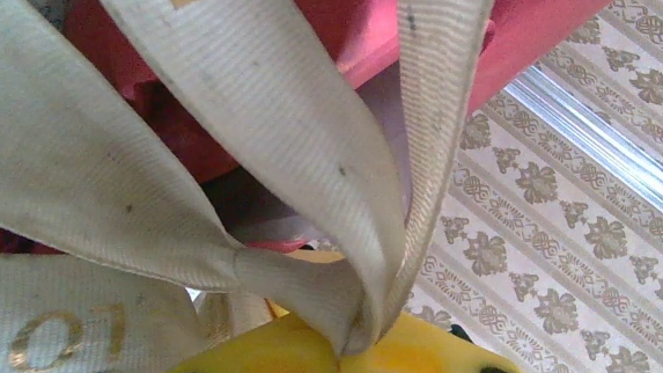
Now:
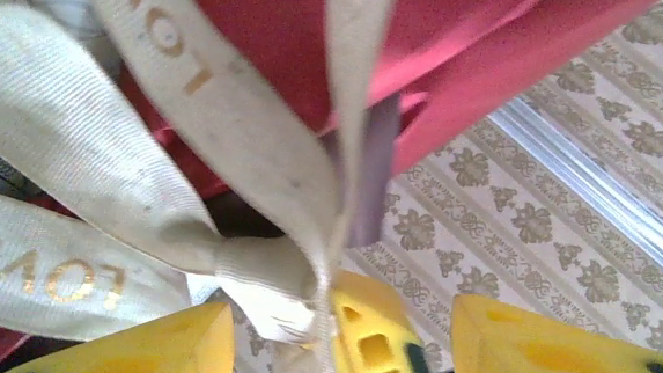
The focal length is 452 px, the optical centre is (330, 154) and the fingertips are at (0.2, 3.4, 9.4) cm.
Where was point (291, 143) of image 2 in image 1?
[331, 104]
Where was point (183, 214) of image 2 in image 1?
[179, 212]
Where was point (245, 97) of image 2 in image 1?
[270, 32]
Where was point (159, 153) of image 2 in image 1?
[133, 123]
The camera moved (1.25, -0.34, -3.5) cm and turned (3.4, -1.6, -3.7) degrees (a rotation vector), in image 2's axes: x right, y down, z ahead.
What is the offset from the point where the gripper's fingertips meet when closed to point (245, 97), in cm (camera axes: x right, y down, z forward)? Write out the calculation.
Match in image 1: (270, 32)
Lens distortion: small
With the camera's turn undone = (270, 32) rotated by (-3.4, 1.6, 3.7) degrees = (291, 58)
Parallax in x = 291 - 245 = 46 px
Pixels from centre = 291 - 330 = -39 px
Depth = (focal length * move right - pixels from centre * move ahead) / parallax = (452 * 1.25 - (-39) * (-3.5)) / 46 = (565 - 136.5) / 46 = 428.5 / 46 = 9.3 cm
Right of the camera = (x - centre x) * depth / focal length = (245 - 330) * 9.3 / 452 = -1.7 cm
Down from the camera = (y - centre y) * depth / focal length = (97 - 154) * 9.3 / 452 = -1.2 cm
From the fingertips = (right, down, depth) - fingertips = (-1.7, -1.2, 9.3) - (0.2, 3.4, 9.4) = (-1.9, -4.6, -0.1) cm
Between the fingers? no
